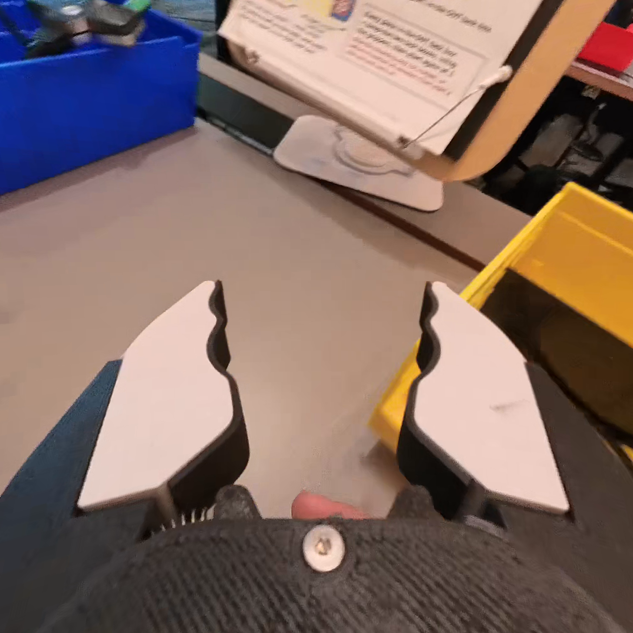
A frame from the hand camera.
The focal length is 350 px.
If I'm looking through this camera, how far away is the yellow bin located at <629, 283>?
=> It's 323 mm away.
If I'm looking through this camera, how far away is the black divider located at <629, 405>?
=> It's 252 mm away.
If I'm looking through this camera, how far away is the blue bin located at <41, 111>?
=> It's 298 mm away.
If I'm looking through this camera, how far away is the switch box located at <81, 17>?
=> It's 296 mm away.
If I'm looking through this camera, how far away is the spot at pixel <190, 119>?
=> It's 441 mm away.
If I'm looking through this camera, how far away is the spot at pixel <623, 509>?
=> It's 59 mm away.
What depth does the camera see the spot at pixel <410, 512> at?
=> It's 58 mm away.
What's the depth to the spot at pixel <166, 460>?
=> About 67 mm.
